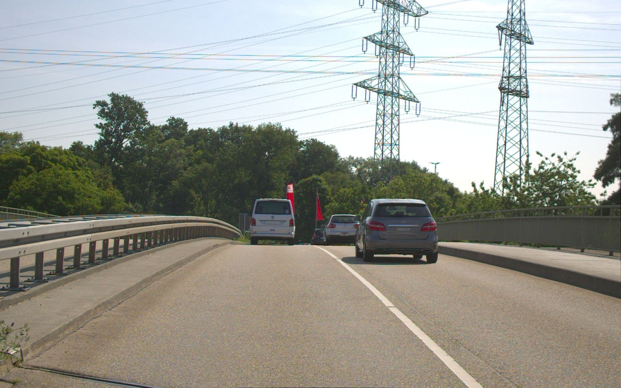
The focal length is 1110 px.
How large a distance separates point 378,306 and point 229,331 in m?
3.61

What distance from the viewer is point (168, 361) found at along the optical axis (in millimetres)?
9220

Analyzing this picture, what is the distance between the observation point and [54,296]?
1294 centimetres

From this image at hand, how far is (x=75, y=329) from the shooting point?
1068 centimetres

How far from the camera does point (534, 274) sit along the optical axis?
69.9ft

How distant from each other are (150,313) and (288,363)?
3941mm

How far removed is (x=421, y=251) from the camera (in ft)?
84.0

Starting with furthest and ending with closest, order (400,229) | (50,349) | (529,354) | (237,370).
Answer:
(400,229), (529,354), (50,349), (237,370)

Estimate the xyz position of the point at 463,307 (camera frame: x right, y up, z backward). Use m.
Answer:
(2.03, -1.53, -14.53)

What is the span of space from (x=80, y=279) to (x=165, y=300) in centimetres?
144

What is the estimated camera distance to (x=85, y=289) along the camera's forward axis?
46.0 feet

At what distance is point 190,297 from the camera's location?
49.6ft

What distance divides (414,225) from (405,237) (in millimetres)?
338

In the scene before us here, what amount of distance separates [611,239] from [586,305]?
531 inches

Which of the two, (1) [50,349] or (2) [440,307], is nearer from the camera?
(1) [50,349]

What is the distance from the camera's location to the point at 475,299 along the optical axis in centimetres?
1560

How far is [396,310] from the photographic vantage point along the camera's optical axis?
13.9 meters

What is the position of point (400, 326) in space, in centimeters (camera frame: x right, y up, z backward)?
(101, -149, -1219)

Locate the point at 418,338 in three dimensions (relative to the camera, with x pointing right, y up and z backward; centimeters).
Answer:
(110, -148, -1108)

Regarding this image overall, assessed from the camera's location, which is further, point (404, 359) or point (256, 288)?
point (256, 288)

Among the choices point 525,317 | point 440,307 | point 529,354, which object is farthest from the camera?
point 440,307

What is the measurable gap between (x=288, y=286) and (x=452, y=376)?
8.62 m
